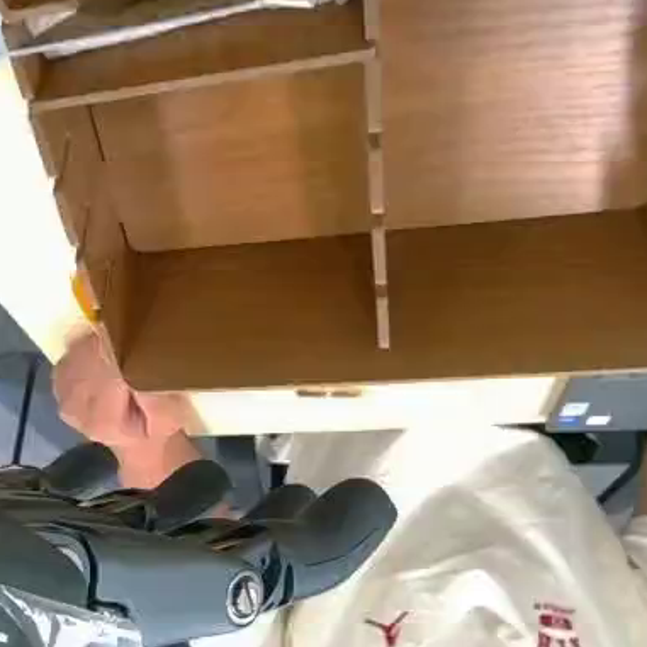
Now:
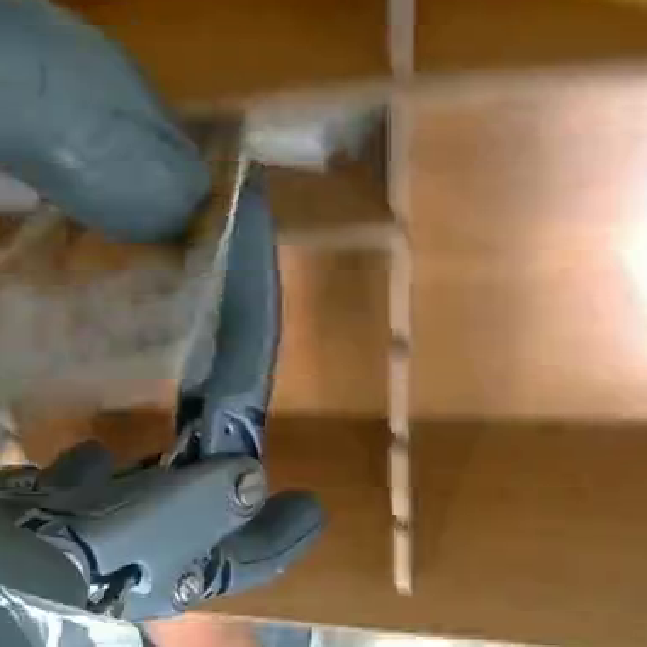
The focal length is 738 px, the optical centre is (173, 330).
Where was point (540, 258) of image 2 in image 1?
[475, 86]
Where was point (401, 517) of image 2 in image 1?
[381, 286]
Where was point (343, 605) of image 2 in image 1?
[339, 368]
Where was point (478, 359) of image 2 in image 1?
[431, 175]
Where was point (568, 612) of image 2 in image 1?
[503, 349]
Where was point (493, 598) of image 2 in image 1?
[450, 346]
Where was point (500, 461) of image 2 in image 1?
[450, 255]
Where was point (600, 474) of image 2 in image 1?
[524, 256]
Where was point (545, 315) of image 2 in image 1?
[480, 133]
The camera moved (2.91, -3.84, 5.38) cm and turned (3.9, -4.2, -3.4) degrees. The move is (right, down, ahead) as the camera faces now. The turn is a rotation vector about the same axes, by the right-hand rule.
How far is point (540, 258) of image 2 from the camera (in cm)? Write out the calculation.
In image 1: (475, 86)
Lens distortion: small
Without the rotation = (475, 86) rotated by (-3.9, 4.2, 3.4) degrees = (546, 153)
Parallax in y = 153 - 258 = -105 px
Pixels from centre = 153 - 330 = -177 px
Depth = (focal length · move down - pixels from centre · move ahead) / parallax = (738 · (-3.84) - (-177) · 5.38) / (-105) = (-2833.92 - (-952.26)) / (-105) = -1881.66 / (-105) = 17.9 cm
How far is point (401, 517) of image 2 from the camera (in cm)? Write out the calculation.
In image 1: (381, 286)
Lens distortion: small
Without the rotation = (381, 286) rotated by (-3.9, 4.2, 3.4) degrees = (441, 350)
Parallax in y = 350 - 517 = -167 px
Pixels from centre = 350 - 330 = 20 px
Depth = (focal length · move down - pixels from centre · move ahead) / parallax = (738 · (-3.84) - 20 · 5.38) / (-167) = (-2833.92 - 107.6) / (-167) = -2941.52 / (-167) = 17.6 cm
